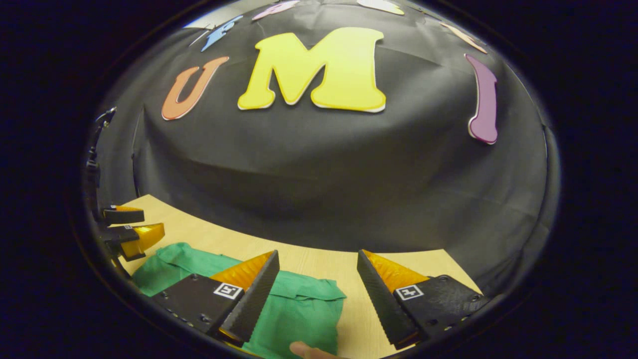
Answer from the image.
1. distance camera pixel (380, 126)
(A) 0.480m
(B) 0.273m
B
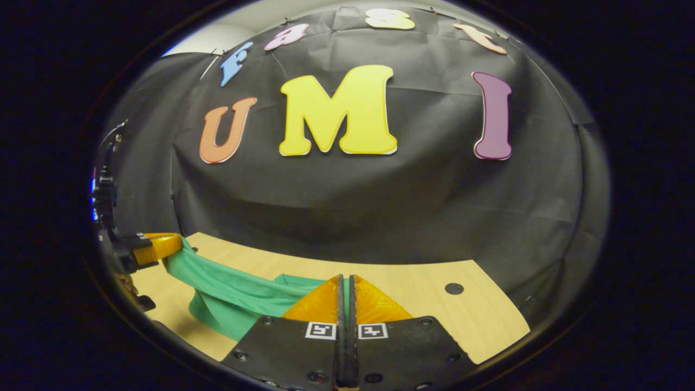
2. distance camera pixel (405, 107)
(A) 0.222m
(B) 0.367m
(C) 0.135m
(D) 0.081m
B
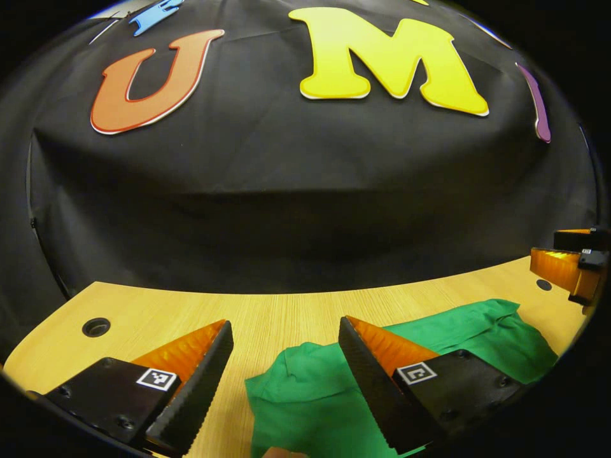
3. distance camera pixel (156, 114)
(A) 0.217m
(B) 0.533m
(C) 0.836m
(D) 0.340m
A
